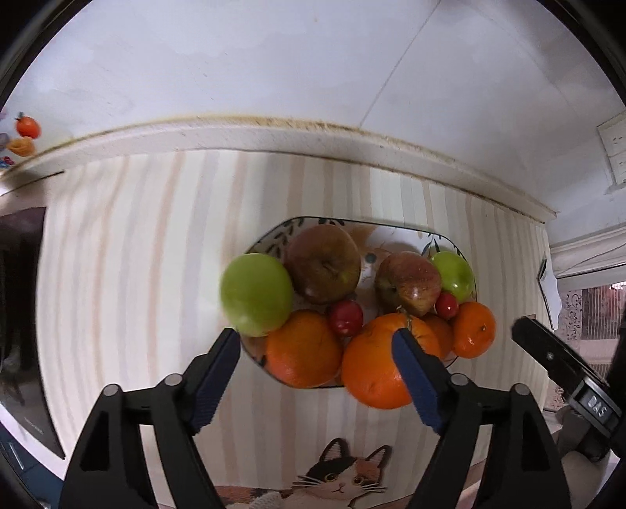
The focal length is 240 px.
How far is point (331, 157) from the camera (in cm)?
26.9
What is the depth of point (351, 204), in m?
0.27
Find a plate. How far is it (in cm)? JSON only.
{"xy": [395, 231], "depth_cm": 24.3}
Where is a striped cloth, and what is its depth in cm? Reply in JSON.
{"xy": [137, 255], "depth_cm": 20.6}
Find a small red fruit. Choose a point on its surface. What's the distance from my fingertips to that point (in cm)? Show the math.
Where the fingertips would meet: at (314, 328), depth: about 13.1 cm
Small red fruit: at (345, 317), depth: about 17.9 cm
Ahead = object depth - fingertip depth = 17.9 - 13.1 = 4.8 cm
Right of the fingertips: about 2.3 cm
Down from the fingertips: about 0.5 cm
Straight-line distance = sqrt(ahead^2 + right^2 + down^2) = sqrt(4.8^2 + 2.3^2 + 0.5^2) = 5.3 cm
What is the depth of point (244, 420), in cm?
20.3
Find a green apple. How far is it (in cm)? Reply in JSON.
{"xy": [256, 300], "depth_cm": 15.5}
